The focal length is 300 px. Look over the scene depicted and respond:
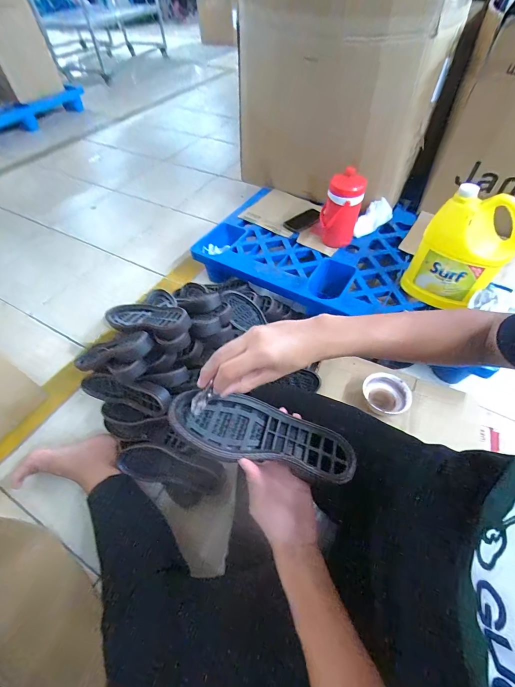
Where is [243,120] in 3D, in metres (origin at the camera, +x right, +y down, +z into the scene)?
(-0.056, -0.909, 1.229)

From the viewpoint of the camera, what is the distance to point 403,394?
0.79m

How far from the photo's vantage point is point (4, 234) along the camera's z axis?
146.5cm

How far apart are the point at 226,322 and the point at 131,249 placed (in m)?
0.80

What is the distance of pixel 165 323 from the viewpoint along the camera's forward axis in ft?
2.27

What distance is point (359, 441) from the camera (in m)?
0.47

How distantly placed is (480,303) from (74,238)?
155.2 cm

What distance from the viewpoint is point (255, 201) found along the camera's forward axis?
1.23 m

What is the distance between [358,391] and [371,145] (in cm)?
104.7

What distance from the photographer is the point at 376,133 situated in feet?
3.86

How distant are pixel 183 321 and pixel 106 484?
39.5cm

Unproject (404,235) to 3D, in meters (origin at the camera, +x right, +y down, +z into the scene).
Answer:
(0.546, -0.400, 1.120)

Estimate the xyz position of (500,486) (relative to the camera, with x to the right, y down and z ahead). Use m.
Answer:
(0.261, 0.154, 0.325)

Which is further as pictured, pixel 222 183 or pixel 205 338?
pixel 222 183

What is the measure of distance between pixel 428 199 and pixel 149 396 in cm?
118.8

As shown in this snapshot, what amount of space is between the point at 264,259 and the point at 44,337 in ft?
2.60

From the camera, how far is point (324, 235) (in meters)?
1.10

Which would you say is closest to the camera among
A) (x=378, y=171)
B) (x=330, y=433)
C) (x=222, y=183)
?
(x=330, y=433)

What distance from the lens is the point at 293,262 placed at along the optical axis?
1.03m

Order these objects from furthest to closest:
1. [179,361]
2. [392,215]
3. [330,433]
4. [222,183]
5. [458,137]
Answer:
[222,183] > [392,215] > [458,137] > [179,361] > [330,433]

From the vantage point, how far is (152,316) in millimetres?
745

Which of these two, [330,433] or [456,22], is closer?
[330,433]

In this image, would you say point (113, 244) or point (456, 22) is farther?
point (113, 244)
